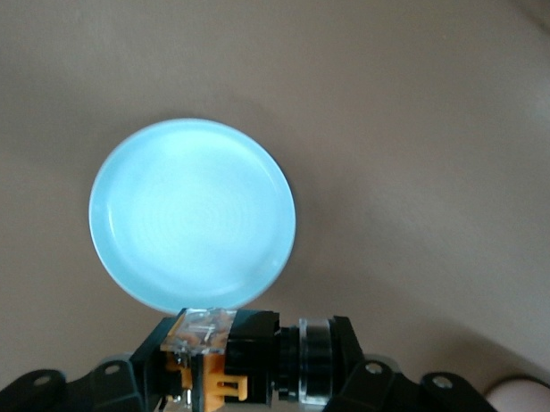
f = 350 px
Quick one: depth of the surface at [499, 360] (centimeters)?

40.8 cm from the camera.

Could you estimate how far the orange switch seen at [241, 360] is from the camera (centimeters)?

Somewhere near 12.1 cm.

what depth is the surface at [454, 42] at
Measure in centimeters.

I'd estimate 32.0 cm.

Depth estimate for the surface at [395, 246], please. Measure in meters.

Around 0.360 m.

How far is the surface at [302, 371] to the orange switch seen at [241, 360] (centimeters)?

Close to 2.2 cm.

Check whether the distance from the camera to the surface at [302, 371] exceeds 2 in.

yes

